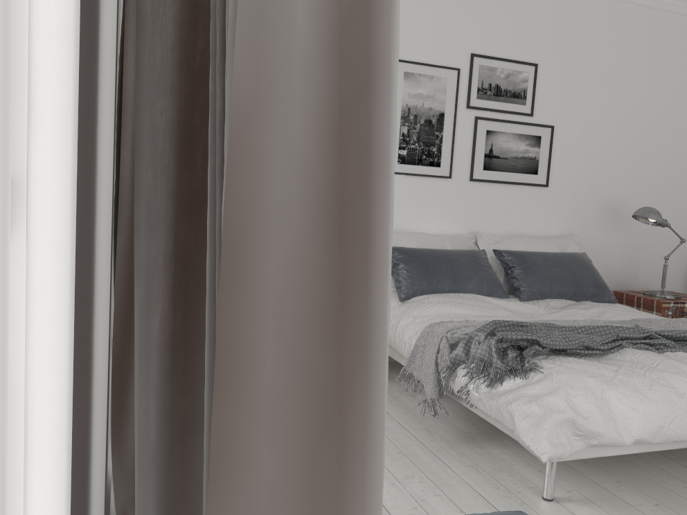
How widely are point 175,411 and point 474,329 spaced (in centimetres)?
247

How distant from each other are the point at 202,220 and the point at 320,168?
411mm

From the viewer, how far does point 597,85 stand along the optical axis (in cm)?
499

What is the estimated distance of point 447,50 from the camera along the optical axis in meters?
4.51

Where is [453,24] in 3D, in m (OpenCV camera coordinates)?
(0.81, -1.71, 4.50)

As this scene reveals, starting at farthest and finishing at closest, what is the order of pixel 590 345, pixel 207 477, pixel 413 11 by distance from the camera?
pixel 413 11 > pixel 590 345 > pixel 207 477

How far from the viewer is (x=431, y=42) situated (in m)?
4.46

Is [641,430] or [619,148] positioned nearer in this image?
[641,430]

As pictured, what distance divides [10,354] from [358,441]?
0.17 m

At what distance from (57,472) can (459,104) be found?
4.65 m

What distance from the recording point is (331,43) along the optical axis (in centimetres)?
29

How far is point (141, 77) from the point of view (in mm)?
677

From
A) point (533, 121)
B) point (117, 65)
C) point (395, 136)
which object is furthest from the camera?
point (533, 121)

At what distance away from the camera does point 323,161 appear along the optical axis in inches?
11.5

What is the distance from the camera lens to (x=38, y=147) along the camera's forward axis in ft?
0.65

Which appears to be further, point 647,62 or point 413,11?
point 647,62

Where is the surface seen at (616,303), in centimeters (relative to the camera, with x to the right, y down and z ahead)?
(197, 33, 442)

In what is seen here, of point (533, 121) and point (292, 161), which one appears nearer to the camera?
point (292, 161)

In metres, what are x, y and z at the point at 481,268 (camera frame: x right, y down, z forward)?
(0.93, 0.08, 4.13)

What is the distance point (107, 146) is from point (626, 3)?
16.8 feet

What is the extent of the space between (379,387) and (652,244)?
226 inches

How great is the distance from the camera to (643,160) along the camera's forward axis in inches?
206

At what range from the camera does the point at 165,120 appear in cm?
66
